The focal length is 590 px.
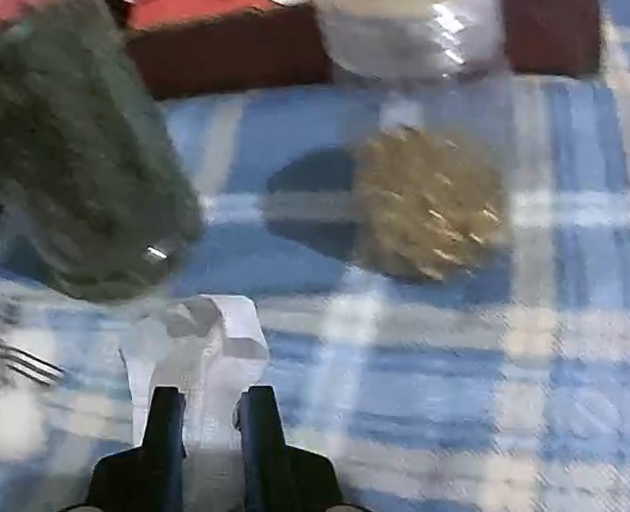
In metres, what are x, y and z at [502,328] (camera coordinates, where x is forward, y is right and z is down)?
(0.144, 0.048, 0.018)

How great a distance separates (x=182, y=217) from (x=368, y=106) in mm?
77

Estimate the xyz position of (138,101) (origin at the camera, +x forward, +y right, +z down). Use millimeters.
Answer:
(154, -48, -43)

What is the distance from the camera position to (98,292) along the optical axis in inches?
6.95

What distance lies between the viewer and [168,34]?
214mm

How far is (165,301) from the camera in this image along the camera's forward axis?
17.6cm

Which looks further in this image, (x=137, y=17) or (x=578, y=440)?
(x=137, y=17)

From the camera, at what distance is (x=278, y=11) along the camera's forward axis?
19.9 centimetres

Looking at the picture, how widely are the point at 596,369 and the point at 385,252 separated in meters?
0.066

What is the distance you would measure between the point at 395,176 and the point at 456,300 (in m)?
0.037

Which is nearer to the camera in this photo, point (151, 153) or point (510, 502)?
point (510, 502)

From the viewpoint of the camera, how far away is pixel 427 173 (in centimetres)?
13.7

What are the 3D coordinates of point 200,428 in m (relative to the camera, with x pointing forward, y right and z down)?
(0.122, -0.024, 0.037)

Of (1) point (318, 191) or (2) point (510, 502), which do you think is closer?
(2) point (510, 502)

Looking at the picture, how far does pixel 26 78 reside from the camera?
0.409 ft

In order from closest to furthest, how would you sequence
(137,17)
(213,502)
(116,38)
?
(213,502)
(116,38)
(137,17)

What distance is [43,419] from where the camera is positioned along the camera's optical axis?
154 mm

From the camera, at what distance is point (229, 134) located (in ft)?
0.730

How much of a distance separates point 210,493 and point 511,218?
11.2 cm

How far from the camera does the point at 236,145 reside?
0.218 m

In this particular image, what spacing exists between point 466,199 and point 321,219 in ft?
0.184

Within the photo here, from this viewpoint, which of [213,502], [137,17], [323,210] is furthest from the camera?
[137,17]

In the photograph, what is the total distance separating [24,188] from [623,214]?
0.171 metres
